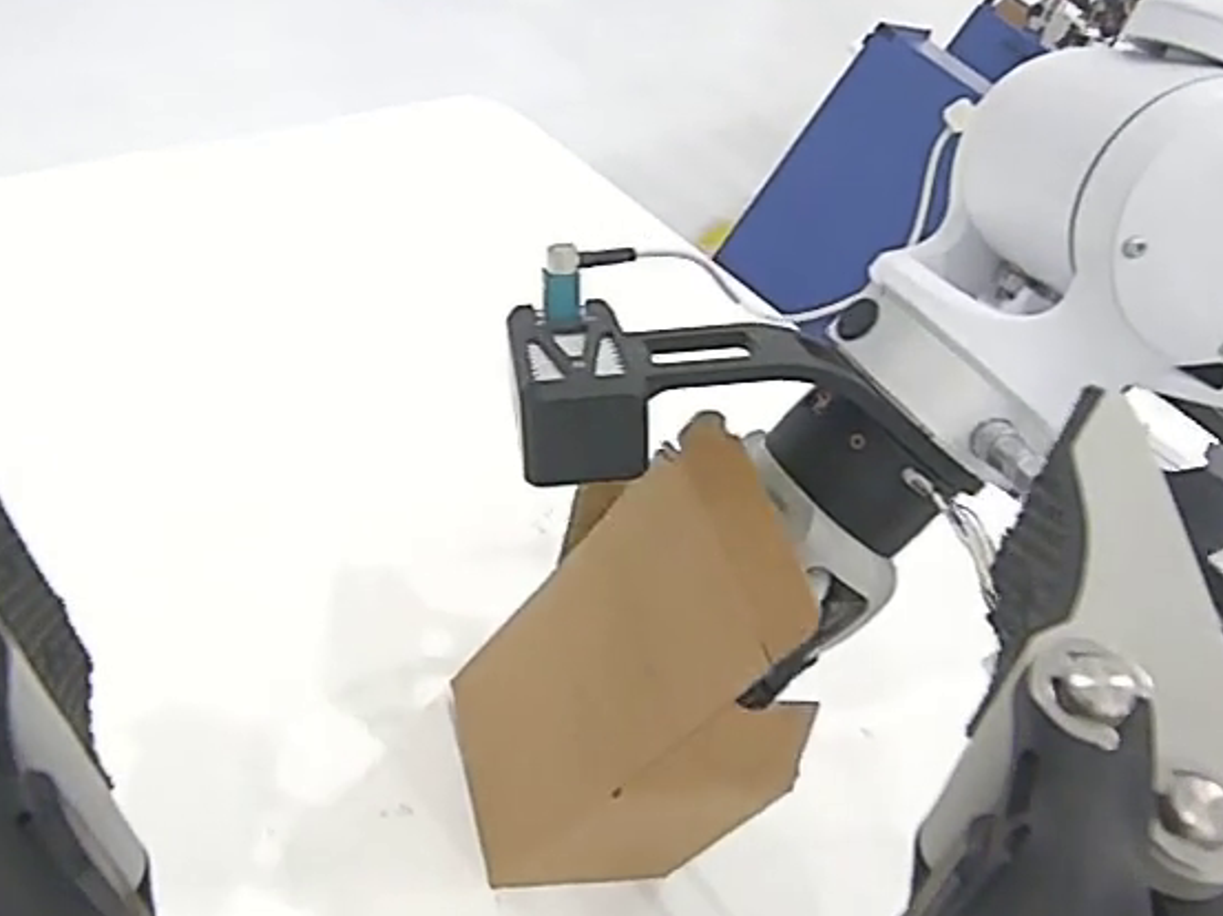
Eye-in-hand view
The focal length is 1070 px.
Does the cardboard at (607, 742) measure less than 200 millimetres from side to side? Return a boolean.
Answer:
true
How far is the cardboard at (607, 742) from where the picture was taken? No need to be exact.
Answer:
334 millimetres
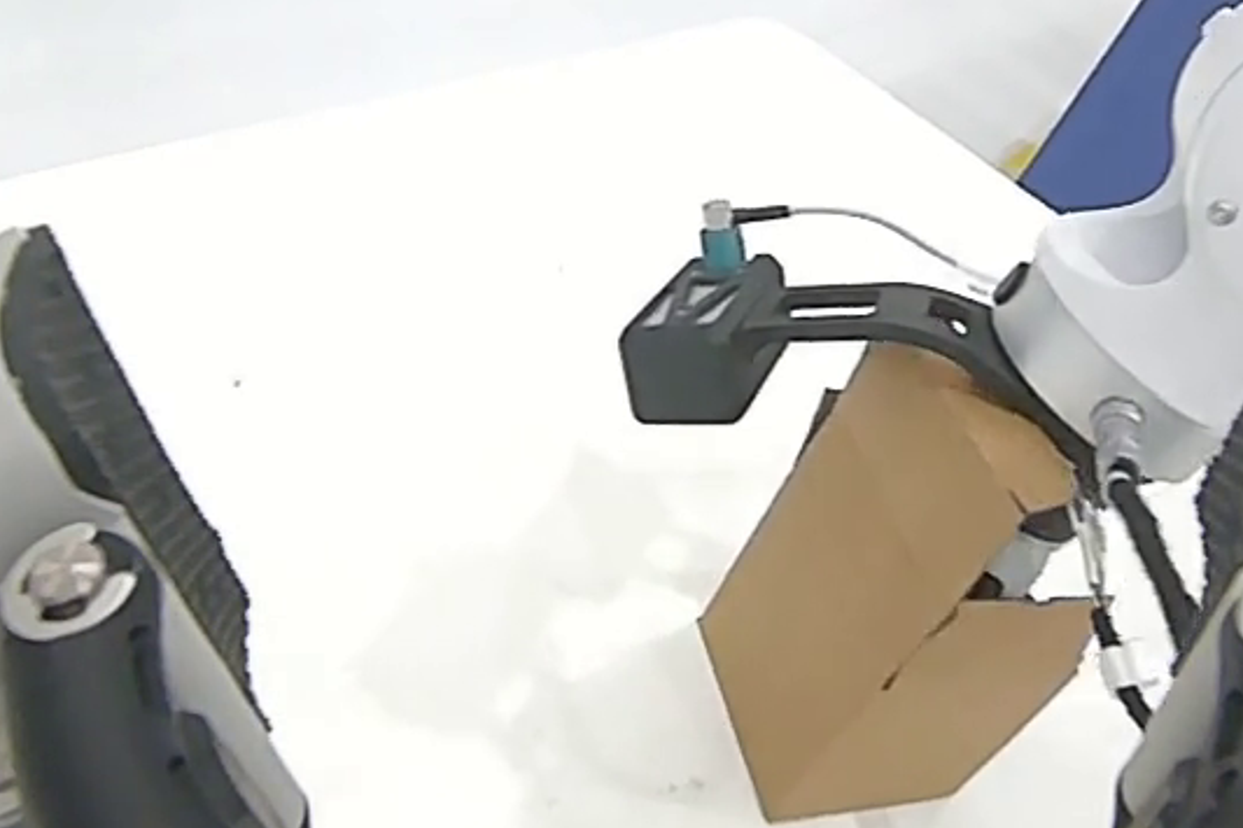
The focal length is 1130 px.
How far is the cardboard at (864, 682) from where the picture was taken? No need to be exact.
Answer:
335 millimetres
